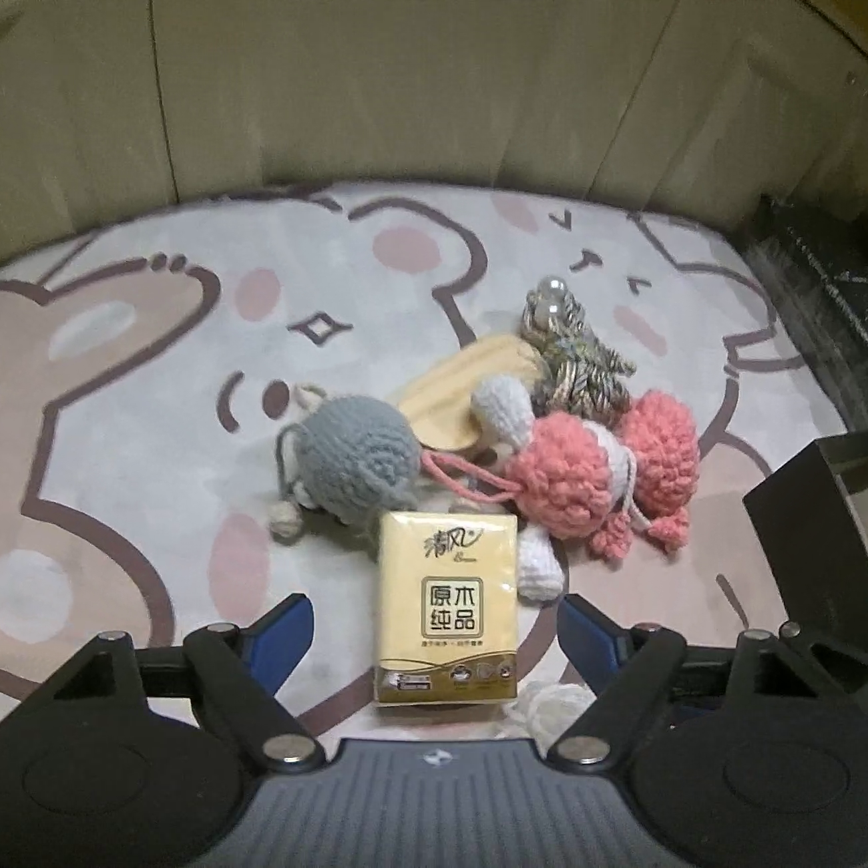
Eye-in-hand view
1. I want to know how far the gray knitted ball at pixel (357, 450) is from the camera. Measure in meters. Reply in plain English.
The range from the camera to the gray knitted ball at pixel (357, 450) is 0.183 meters.
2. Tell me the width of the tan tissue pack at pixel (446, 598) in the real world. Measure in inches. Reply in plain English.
The width across the tan tissue pack at pixel (446, 598) works out to 2.1 inches.
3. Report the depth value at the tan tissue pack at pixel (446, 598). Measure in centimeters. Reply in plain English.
The estimated depth of the tan tissue pack at pixel (446, 598) from the camera is 18.1 centimeters.
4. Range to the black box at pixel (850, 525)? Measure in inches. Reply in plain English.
The distance from the camera to the black box at pixel (850, 525) is 8.2 inches.
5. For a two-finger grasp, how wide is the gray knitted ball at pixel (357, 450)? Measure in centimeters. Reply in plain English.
Measured across, the gray knitted ball at pixel (357, 450) comes to 4.8 centimeters.
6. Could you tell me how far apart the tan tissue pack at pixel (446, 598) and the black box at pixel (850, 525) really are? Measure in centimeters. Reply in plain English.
The segment joining the tan tissue pack at pixel (446, 598) and the black box at pixel (850, 525) has a length of 23.1 centimeters.
